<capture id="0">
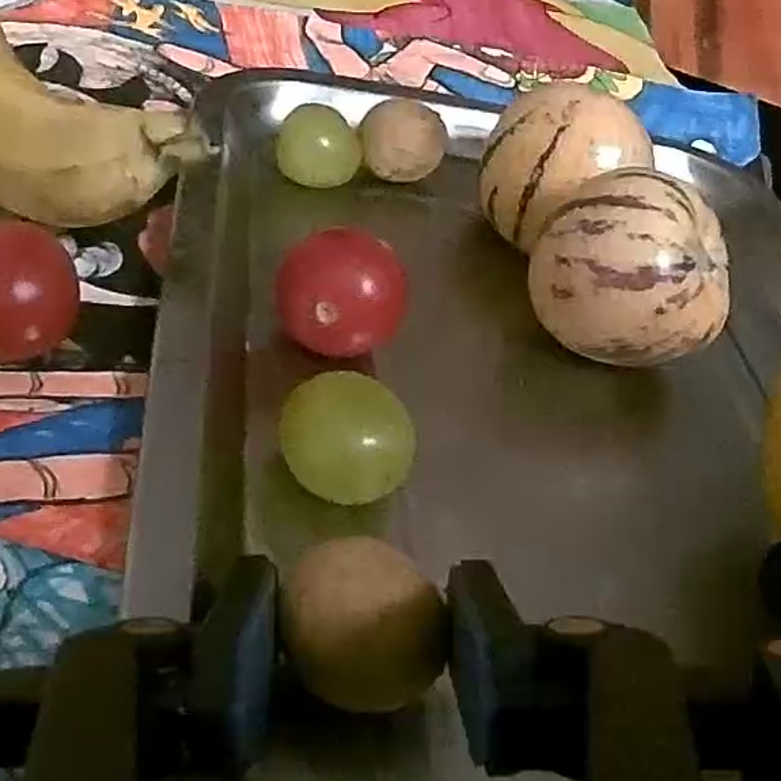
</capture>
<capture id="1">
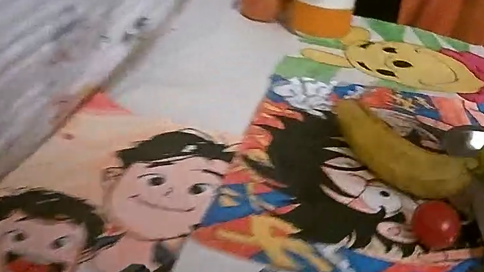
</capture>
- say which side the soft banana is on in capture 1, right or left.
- Right
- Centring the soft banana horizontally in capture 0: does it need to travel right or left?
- Right
